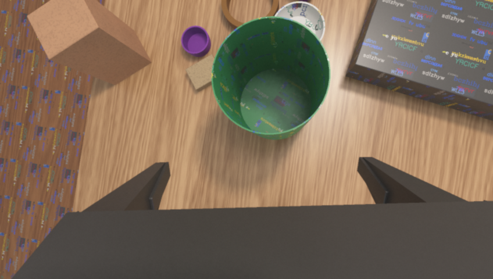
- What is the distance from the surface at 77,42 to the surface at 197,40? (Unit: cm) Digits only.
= 19
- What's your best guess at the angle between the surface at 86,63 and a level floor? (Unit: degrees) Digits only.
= 90
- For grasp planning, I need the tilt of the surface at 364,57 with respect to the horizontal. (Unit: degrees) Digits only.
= 0
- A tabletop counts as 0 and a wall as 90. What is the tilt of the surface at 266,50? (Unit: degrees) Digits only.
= 90
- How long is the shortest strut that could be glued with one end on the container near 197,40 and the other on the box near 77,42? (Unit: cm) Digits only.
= 7
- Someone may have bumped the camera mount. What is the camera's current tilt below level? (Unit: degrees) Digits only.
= 83
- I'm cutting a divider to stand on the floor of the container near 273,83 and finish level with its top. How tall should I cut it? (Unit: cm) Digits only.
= 19
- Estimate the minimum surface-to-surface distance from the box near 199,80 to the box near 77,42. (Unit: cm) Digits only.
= 7
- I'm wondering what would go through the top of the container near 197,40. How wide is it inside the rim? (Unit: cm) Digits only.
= 4
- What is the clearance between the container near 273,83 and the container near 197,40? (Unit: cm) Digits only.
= 8
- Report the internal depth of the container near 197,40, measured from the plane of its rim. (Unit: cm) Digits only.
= 2
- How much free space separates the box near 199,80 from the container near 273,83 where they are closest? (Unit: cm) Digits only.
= 4
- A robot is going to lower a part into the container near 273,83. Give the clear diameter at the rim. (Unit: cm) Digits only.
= 12
